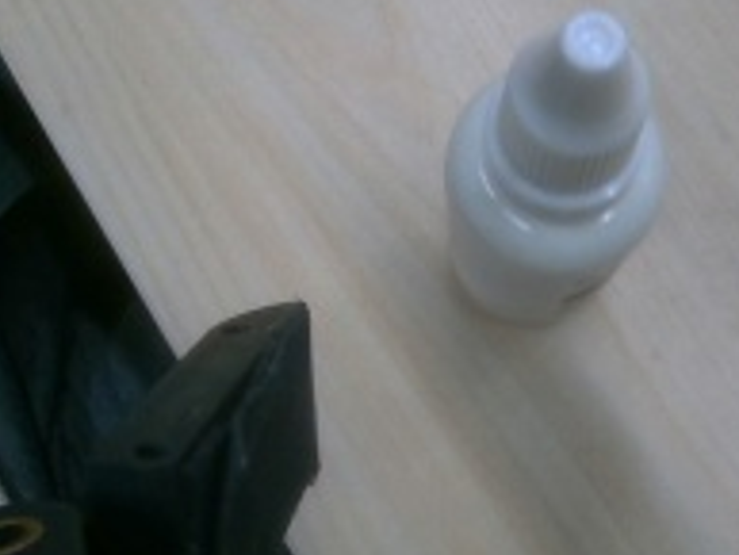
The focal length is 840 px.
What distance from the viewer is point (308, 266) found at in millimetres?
163

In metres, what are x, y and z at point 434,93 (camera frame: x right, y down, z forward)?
(0.014, -0.037, 0.167)

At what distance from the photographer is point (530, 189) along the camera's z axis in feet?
0.329

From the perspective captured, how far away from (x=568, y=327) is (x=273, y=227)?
2.35 inches

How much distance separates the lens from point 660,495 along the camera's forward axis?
5.79 inches

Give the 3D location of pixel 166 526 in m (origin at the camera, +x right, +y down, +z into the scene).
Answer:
(-0.016, 0.020, 0.068)

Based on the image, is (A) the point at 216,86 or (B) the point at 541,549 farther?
(A) the point at 216,86

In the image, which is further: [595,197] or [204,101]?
[204,101]

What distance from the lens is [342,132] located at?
0.168 m

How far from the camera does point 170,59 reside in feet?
0.574

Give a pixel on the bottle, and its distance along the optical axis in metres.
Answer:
(560,174), 0.095 metres

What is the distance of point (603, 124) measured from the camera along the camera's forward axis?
0.286ft

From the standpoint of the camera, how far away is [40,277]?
0.261 metres

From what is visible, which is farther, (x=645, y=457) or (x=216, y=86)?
(x=216, y=86)

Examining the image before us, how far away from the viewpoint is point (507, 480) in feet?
0.495

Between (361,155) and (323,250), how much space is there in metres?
0.020

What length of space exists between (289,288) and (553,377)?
0.173 feet

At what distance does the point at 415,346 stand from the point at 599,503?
45mm
